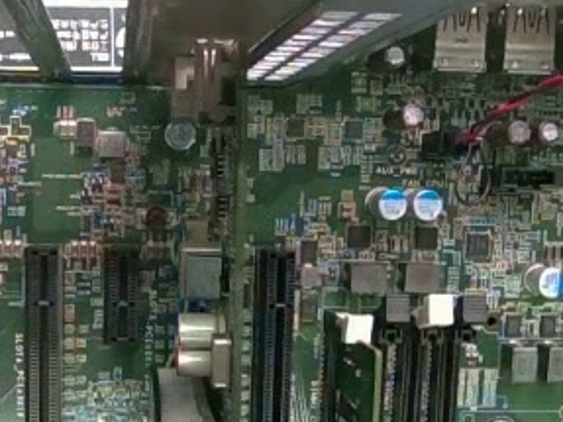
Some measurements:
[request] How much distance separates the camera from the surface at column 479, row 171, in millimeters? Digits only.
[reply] 221
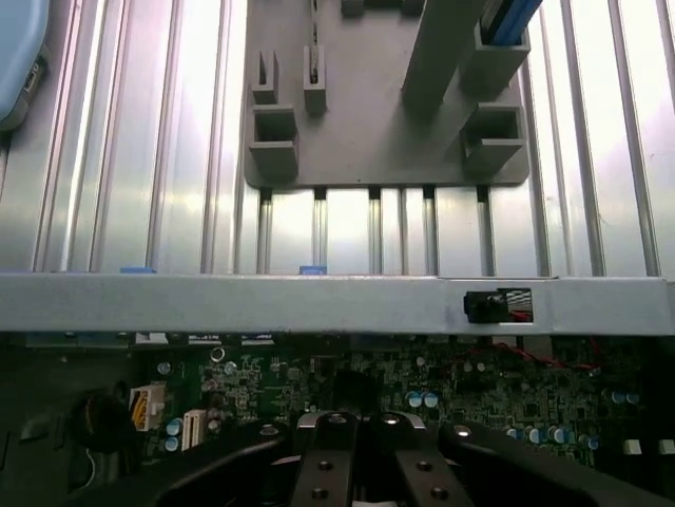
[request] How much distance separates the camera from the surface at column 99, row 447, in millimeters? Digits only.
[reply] 195
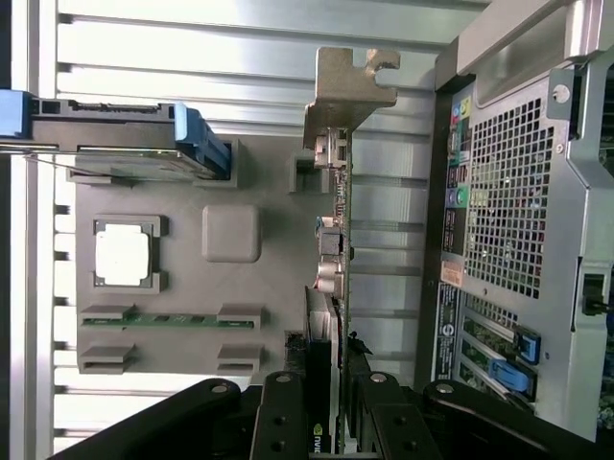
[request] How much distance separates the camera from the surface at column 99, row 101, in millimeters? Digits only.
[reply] 320
